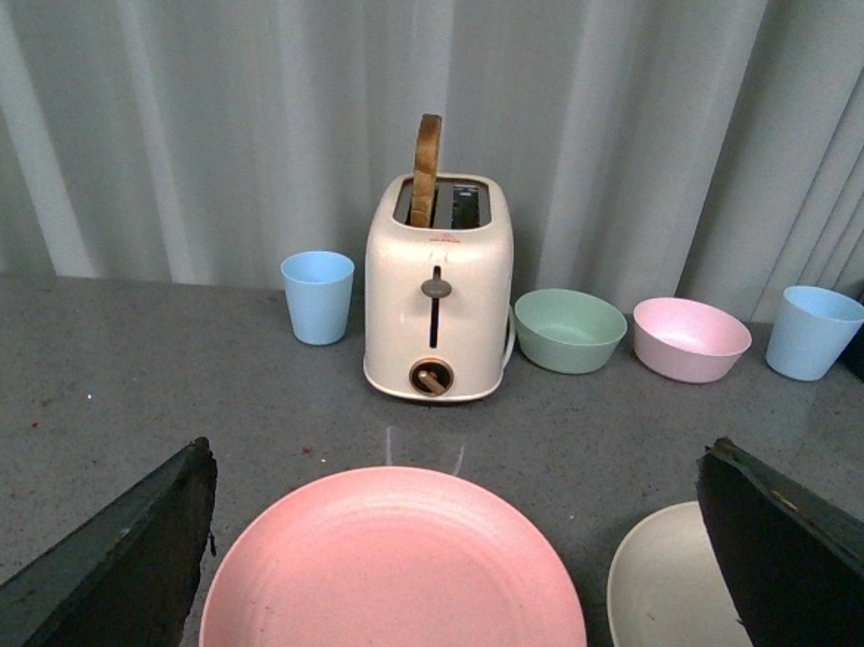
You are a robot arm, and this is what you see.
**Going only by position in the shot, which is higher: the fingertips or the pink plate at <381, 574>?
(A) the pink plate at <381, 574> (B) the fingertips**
B

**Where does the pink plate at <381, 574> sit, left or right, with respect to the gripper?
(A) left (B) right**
A

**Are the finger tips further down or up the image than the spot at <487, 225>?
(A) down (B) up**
A

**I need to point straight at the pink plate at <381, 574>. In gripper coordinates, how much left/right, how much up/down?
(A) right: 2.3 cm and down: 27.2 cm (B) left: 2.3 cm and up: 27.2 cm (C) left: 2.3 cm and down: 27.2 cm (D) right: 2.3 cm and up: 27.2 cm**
C

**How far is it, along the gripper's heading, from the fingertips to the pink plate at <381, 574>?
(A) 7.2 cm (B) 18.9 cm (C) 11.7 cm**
B

